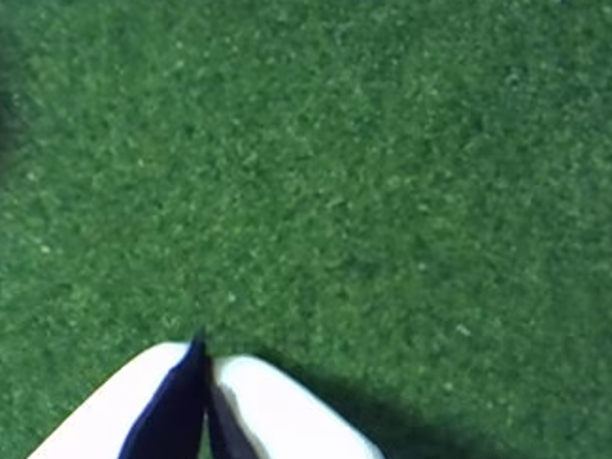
[request] how far away is the spot at (x=359, y=104) from the camera in this shot
[reply] 119 mm.
[request] Can you measure the spot at (x=418, y=186) to the spot at (x=412, y=36)?
[reply] 24 mm.
[request] Report the depth value at the spot at (x=286, y=74).
[reply] 117 mm.
[request] Say how far the spot at (x=359, y=104) is from the spot at (x=286, y=74).
[reply] 14 mm.
